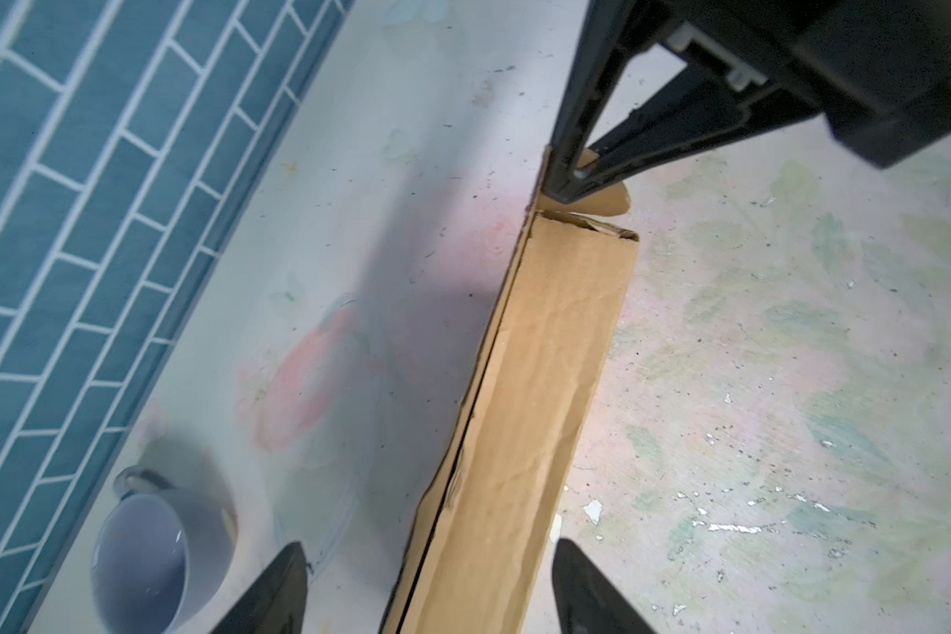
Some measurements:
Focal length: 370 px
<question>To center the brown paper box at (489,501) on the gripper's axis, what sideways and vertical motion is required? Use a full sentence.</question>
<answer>To center the brown paper box at (489,501) on the tool axis, the gripper moves 2.8cm to the right and 5.1cm down.</answer>
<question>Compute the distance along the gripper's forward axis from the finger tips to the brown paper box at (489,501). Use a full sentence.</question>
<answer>To be level with the brown paper box at (489,501), the gripper must still advance 5.6cm.</answer>
